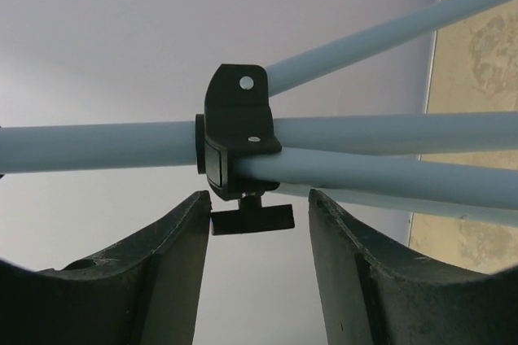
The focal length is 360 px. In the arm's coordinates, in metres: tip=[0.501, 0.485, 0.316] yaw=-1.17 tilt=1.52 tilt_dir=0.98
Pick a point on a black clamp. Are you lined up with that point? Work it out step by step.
Black clamp: pixel (235, 136)
Where the gripper would land if lowered straight down: right of the picture
Error right in the picture ≈ 0.026 m (measured in the arm's xy plane; from this camera angle, the point appears left of the landing spot)
Error up in the picture ≈ 0.029 m
Picture right, in the arm's axes = (cos(yaw), sin(yaw)) = (cos(-1.17), sin(-1.17)) = (0.390, -0.921)
Picture up, in the arm's axes = (-sin(yaw), cos(yaw)) = (0.921, 0.390)
Move = error right * picture right + error up * picture up = 0.026 * (0.390, -0.921) + 0.029 * (0.921, 0.390) = (0.037, -0.013) m
Goal = tip + move = (0.501, 0.485) + (0.037, -0.013) = (0.538, 0.472) m
Length of the move = sqrt(0.037^2 + (-0.013)^2) = 0.039 m
Lined up (within 0.02 m)? 0.039 >= 0.02, so no
